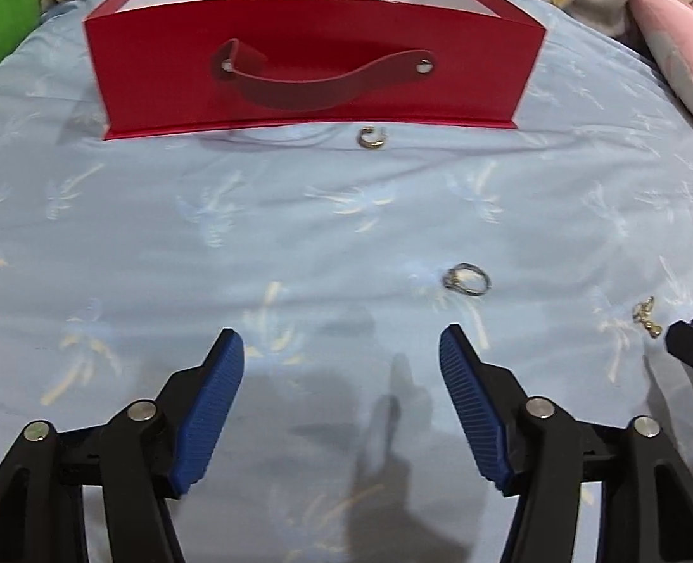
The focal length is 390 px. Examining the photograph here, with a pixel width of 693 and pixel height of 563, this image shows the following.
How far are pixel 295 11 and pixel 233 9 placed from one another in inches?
1.46

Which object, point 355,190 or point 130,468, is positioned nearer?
point 130,468

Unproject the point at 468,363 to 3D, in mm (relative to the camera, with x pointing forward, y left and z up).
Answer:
(99, -32, -22)

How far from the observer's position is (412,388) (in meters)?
0.156

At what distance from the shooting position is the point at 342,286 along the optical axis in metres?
0.181

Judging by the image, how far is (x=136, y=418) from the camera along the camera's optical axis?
0.073m

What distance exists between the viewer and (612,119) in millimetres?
339

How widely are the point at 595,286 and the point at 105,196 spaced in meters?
0.296

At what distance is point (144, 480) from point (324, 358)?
106 millimetres

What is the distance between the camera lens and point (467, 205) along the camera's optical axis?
22.2 cm

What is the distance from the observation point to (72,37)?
319 millimetres

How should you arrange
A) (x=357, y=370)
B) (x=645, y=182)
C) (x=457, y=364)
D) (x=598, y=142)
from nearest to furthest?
(x=457, y=364) < (x=357, y=370) < (x=645, y=182) < (x=598, y=142)

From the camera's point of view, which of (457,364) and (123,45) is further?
(123,45)

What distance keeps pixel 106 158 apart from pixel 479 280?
24.5 centimetres

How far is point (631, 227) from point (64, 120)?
1.484ft

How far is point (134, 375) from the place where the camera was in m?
0.144

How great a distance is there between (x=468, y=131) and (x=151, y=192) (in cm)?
22.6

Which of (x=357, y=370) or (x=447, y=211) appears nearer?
(x=357, y=370)

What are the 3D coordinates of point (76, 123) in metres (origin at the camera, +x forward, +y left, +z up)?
(0.237, 0.216, 0.118)

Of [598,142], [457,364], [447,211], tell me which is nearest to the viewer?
[457,364]

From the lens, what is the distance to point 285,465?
5.25 inches

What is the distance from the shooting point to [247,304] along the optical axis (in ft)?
0.562

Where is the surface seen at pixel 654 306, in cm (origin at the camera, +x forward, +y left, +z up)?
(19.1, -19.4, -2.4)
